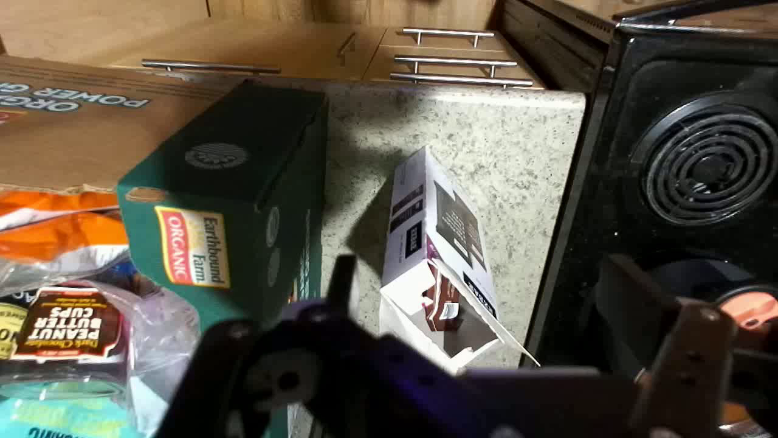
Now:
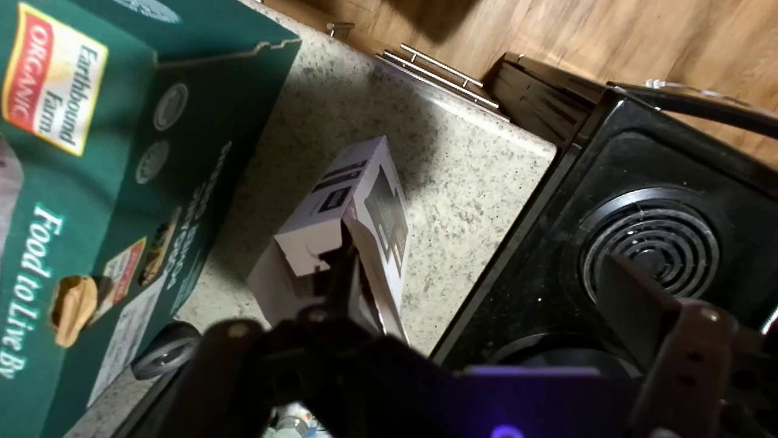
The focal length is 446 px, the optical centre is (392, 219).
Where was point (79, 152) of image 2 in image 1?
[228, 285]
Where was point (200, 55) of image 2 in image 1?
[277, 180]
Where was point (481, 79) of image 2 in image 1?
[489, 21]
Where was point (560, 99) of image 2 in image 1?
[574, 38]
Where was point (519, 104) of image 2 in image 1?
[536, 44]
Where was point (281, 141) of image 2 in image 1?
[342, 182]
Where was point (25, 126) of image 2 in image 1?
[187, 281]
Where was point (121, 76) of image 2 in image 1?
[236, 227]
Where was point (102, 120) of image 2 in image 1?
[235, 260]
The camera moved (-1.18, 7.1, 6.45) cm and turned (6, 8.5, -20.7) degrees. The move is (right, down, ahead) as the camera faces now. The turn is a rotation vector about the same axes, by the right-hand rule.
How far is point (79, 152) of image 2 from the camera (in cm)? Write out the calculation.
Same point in image 1: (228, 285)
Lens distortion: small
Without the rotation = (228, 285) rotated by (-6, -8.5, 20.7) degrees = (123, 258)
Disparity in y = 258 - 152 = 106 px
Pixels from centre = 258 - 219 = 39 px
Depth = (focal length * move down - pixels from centre * move ahead) / disparity = (446 * 7.1 - 39 * 6.45) / 106 = (3166.6 - 251.55) / 106 = 2915.05 / 106 = 27.5 cm
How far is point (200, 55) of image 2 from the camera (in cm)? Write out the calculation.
Same point in image 1: (277, 180)
Lens distortion: small
Without the rotation = (277, 180) rotated by (-6, -8.5, 20.7) degrees = (220, 173)
Disparity in y = 173 - 55 = 118 px
Pixels from centre = 173 - 219 = -46 px
Depth = (focal length * move down - pixels from centre * move ahead) / disparity = (446 * 7.1 - (-46) * 6.45) / 118 = (3166.6 - (-296.7)) / 118 = 3463.3 / 118 = 29.4 cm
